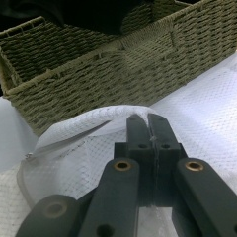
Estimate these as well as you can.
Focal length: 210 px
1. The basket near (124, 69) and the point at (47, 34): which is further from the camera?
the point at (47, 34)
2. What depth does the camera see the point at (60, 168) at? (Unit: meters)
approx. 0.277 meters
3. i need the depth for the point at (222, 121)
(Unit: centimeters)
approx. 28.8 centimeters
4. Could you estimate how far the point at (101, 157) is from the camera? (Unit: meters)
approx. 0.277 meters
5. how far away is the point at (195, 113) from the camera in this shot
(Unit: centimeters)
approx. 31.1 centimeters
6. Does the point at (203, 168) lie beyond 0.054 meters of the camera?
yes
